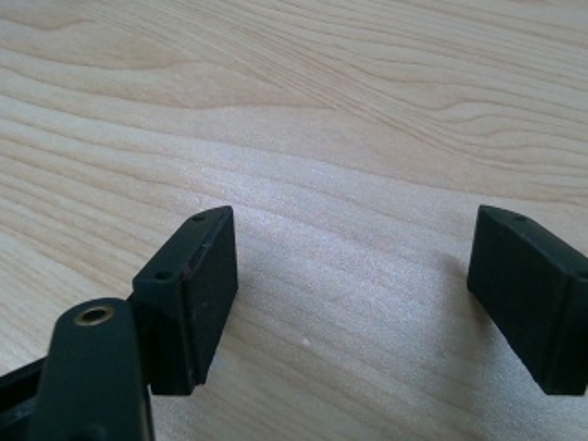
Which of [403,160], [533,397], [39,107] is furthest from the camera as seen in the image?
[39,107]

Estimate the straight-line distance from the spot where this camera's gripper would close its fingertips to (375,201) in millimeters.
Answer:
16

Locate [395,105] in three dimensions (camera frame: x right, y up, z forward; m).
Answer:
(0.035, 0.039, 0.135)

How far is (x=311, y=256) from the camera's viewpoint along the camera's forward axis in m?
0.111

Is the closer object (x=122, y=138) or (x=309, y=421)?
(x=309, y=421)

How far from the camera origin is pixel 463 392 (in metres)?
0.091

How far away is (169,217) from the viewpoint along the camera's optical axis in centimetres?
11.9

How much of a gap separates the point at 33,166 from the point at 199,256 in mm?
91

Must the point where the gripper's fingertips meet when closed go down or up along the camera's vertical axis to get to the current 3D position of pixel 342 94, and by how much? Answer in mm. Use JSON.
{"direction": "up", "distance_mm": 50}

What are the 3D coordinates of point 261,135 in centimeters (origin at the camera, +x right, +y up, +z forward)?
(-1.0, 2.8, 13.2)

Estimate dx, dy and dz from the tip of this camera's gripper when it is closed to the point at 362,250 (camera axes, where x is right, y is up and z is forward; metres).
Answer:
(0.003, -0.002, -0.001)

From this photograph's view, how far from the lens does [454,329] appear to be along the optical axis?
9.8 centimetres

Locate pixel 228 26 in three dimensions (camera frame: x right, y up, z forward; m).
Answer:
(-0.026, 0.077, 0.160)

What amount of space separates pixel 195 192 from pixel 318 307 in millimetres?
52

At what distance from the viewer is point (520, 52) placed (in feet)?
0.471

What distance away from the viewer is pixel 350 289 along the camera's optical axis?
0.105m

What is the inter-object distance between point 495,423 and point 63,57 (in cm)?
18.5

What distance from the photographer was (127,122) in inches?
5.45

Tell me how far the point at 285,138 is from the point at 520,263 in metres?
0.082

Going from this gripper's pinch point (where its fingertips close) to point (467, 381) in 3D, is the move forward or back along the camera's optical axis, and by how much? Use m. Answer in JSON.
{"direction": "back", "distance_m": 0.019}

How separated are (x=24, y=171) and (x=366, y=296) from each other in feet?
0.370

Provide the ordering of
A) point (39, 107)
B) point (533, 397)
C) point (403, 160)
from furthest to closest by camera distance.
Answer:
point (39, 107) > point (403, 160) > point (533, 397)

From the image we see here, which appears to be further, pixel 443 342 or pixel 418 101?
pixel 418 101

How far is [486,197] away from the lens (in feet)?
0.379

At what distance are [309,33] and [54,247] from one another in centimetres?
11.5

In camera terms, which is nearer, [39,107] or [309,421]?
[309,421]

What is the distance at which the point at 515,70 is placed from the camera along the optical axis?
139 mm
